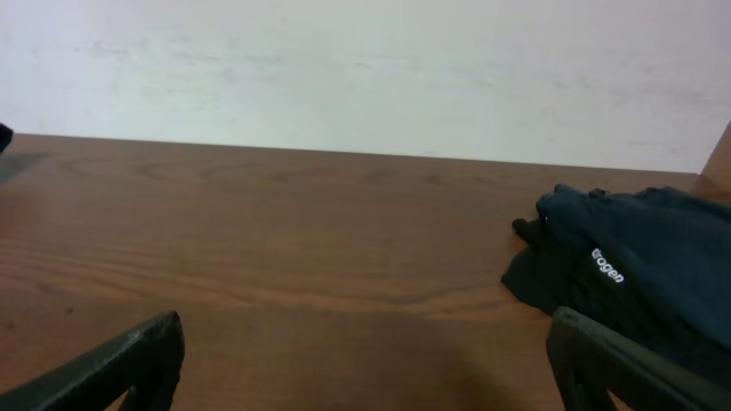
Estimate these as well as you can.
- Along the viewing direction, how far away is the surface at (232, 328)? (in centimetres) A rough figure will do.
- The camera is 30 cm from the surface at (232, 328).
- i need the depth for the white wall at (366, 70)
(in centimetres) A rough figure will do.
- It's 54 cm away.
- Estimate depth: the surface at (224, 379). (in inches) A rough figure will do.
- Around 10 in.
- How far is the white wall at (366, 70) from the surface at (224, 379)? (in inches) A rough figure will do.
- The distance is about 17 in.
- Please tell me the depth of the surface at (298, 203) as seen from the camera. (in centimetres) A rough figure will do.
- That's 47 cm.
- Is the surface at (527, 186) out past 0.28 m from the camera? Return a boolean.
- true
